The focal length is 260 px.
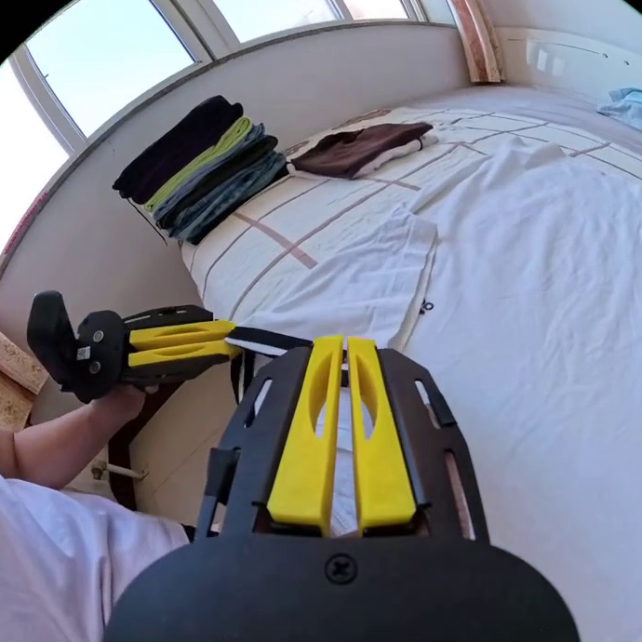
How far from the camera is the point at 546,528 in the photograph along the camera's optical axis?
0.10m

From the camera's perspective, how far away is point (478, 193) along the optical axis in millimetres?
364

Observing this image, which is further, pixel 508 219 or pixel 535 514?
pixel 508 219

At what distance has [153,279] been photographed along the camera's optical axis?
119.7cm

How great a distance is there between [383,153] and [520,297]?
0.53m

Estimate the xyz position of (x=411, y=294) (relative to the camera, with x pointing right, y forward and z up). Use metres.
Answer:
(0.098, 0.277, 0.032)

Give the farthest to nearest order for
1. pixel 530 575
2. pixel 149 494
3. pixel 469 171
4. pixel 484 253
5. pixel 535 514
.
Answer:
pixel 149 494, pixel 469 171, pixel 484 253, pixel 535 514, pixel 530 575

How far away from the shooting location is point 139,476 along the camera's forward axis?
1457 millimetres

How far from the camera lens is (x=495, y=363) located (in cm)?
19.2

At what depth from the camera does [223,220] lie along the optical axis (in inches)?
32.14

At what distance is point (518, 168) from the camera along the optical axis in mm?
391

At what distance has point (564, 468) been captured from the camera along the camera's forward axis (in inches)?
4.56

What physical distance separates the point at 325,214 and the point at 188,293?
1.18 m

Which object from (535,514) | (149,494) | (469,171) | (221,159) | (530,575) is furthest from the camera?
(149,494)

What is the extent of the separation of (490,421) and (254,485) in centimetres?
18.9

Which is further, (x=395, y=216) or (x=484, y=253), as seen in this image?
(x=395, y=216)

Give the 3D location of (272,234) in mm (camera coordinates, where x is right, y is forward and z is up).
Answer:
(-101, 529, 178)

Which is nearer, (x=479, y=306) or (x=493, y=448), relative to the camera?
(x=493, y=448)

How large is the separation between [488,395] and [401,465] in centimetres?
16.6

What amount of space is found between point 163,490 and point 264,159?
1864 mm

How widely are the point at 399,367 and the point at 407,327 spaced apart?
0.17m

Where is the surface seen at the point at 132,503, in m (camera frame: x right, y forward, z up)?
(-1.473, 1.336, -1.243)

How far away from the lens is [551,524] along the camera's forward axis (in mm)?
97
